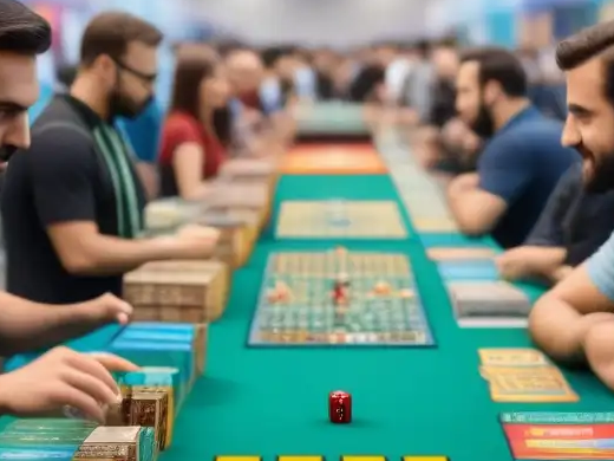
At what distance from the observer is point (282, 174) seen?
694cm

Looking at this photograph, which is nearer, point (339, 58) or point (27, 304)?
point (27, 304)

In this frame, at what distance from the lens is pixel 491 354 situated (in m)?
2.77

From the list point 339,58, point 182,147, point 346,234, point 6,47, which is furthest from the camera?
point 339,58

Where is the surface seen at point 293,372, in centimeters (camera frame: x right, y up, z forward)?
(-3, -30, 264)

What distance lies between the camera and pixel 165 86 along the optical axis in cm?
1333

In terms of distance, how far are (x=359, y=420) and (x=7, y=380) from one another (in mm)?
771

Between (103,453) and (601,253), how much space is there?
159 cm

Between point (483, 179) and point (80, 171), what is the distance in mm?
1953

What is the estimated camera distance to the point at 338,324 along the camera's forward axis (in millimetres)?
3070

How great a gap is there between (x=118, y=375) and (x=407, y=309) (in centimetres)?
119

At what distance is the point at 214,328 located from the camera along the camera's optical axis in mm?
3068

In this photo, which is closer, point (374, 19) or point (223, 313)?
point (223, 313)

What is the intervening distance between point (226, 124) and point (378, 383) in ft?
17.1

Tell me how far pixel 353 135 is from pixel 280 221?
16.3 feet

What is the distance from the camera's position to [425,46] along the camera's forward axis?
12.8m

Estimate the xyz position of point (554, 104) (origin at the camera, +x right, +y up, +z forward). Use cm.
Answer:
(164, 83, 837)

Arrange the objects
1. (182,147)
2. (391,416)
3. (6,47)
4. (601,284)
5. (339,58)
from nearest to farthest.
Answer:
1. (6,47)
2. (391,416)
3. (601,284)
4. (182,147)
5. (339,58)

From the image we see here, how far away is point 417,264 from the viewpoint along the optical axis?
13.1 ft

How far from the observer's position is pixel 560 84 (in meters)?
10.1

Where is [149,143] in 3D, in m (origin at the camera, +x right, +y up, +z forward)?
(-0.92, 0.51, 7.47)

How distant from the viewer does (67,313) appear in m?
2.62

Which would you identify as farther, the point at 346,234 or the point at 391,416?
the point at 346,234
